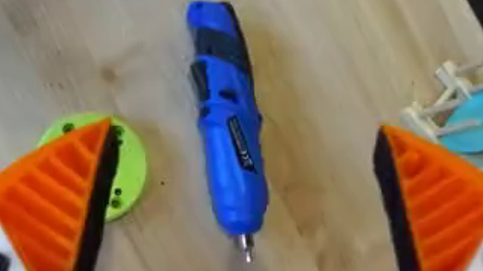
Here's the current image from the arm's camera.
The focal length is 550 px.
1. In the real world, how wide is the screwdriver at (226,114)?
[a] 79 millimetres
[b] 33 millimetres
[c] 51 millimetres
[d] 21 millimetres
[c]
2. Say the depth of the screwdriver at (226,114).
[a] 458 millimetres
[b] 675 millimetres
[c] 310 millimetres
[a]
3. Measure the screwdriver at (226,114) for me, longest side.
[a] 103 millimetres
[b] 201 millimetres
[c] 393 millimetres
[b]
